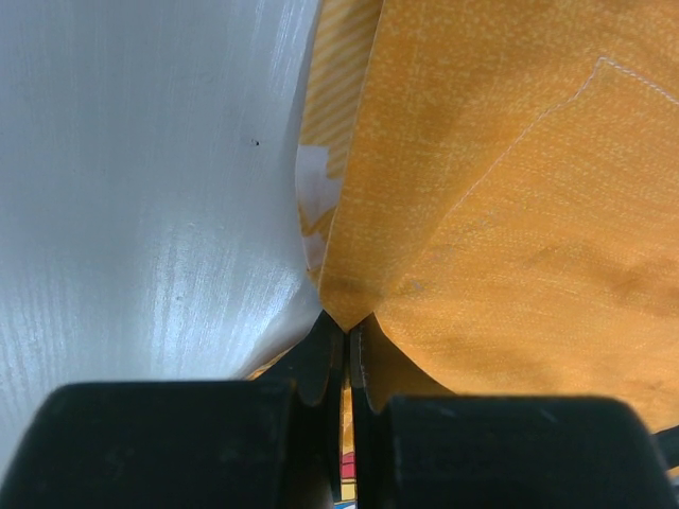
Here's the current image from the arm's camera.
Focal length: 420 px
what is distance of the spot at pixel (634, 431) to the camera
Tell me briefly.
Answer: I'd say 3.2cm.
Could you estimate how far the spot at pixel (392, 133) is from the camera? Tell me briefly.
Answer: Approximately 10.1cm.
How far away does the spot at pixel (294, 163) sit from the point where this was shot? Tell me briefly.
Answer: Its depth is about 10.7cm.
how far is the spot at pixel (294, 163) from the spot at pixel (82, 79) in real life
Tell me briefly.
Answer: Around 4.9cm.
Let me know the depth of the spot at pixel (557, 428). Tell me briefly.
Answer: Its depth is about 3.1cm.
At what distance from the camera does the spot at pixel (82, 79) appear? Tell me briefly.
Answer: 8.5cm.
